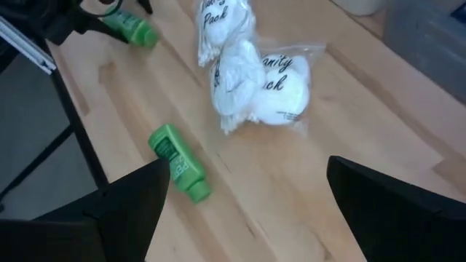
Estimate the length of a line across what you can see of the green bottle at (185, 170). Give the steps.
Physical span ~ 9.8 cm
Edges: (158, 129), (204, 198)
Apparent span = sqrt((204 - 158)**2 + (198 - 129)**2) = 83 px
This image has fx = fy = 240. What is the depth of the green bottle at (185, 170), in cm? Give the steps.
Depth = focal length * physical span / apparent span = 240 * 9.8 / 83 = 28.3 cm
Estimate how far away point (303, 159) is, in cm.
24.7
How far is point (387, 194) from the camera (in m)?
0.077
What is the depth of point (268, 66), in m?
0.256
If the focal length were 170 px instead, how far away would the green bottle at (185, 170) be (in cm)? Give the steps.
Depth = focal length * physical span / apparent span = 170 * 9.8 / 83 = 20.1 cm
